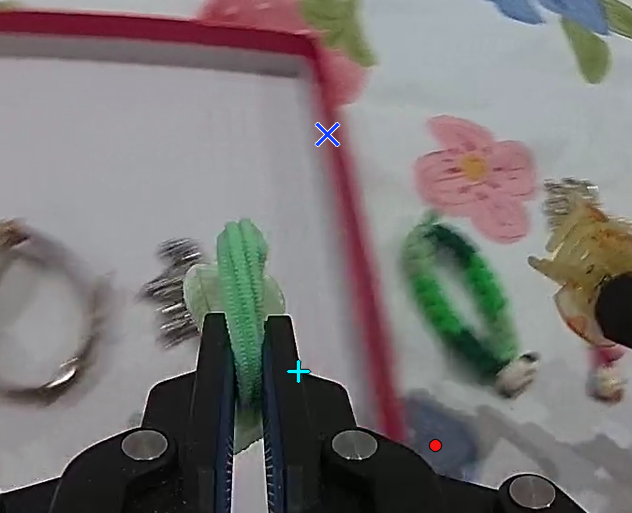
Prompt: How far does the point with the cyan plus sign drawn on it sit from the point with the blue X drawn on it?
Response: 179mm

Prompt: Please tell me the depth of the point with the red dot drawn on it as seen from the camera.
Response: 218mm

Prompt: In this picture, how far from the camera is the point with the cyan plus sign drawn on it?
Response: 100mm

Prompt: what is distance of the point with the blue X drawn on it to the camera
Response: 262mm

